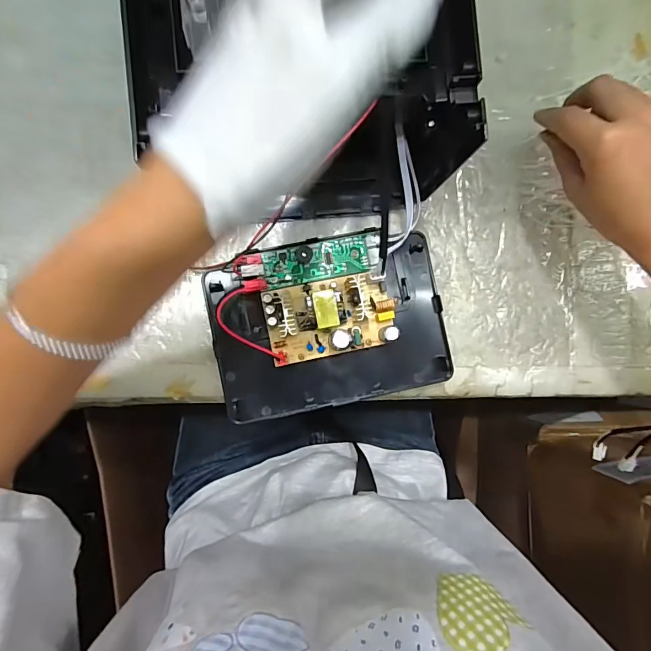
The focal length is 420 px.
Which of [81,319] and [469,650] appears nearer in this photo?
[81,319]

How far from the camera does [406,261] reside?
354 millimetres

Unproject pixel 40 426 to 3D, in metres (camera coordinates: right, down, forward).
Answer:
(-0.170, 0.060, 0.250)

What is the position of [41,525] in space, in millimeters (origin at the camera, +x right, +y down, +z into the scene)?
(-171, 120, 252)

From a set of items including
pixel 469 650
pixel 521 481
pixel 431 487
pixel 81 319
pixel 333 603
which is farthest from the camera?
pixel 521 481

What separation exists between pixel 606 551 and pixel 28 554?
0.580 meters

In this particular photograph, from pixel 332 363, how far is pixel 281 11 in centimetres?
24.9

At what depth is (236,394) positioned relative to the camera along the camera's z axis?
0.340 m

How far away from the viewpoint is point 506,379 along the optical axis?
0.366m

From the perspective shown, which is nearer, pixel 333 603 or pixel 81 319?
pixel 81 319

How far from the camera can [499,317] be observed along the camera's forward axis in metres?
0.369

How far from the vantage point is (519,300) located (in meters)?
0.371

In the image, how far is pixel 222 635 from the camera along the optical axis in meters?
0.232

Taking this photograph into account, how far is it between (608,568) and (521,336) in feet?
1.128

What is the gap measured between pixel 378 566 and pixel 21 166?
1.436 ft

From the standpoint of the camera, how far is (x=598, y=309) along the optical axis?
37.3 cm

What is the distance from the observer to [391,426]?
0.552 metres

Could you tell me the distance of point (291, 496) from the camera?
427mm

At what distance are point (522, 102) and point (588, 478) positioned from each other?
45.4cm

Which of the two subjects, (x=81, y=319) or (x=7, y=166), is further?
(x=7, y=166)

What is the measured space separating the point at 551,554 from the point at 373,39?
704mm

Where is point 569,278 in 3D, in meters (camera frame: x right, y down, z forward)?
(0.217, -0.042, 0.374)

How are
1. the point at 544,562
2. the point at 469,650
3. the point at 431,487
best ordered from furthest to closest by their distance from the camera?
the point at 544,562, the point at 431,487, the point at 469,650
